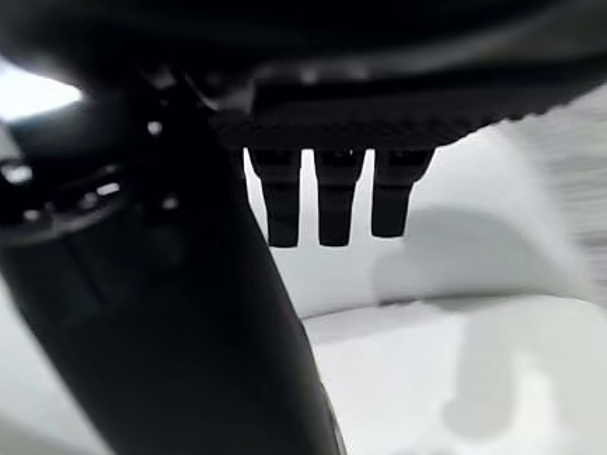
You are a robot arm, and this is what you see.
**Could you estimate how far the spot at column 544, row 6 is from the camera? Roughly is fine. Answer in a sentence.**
Measured from the camera, the spot at column 544, row 6 is 5 cm away.

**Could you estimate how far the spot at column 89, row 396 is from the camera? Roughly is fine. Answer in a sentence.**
Measured from the camera, the spot at column 89, row 396 is 5 cm away.

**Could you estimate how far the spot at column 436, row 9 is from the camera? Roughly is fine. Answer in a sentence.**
Measured from the camera, the spot at column 436, row 9 is 5 cm away.

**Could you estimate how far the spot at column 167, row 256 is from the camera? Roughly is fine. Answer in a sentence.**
Measured from the camera, the spot at column 167, row 256 is 5 cm away.

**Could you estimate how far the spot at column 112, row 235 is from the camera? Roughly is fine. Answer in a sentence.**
Measured from the camera, the spot at column 112, row 235 is 4 cm away.

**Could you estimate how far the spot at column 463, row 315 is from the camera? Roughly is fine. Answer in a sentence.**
Measured from the camera, the spot at column 463, row 315 is 35 cm away.

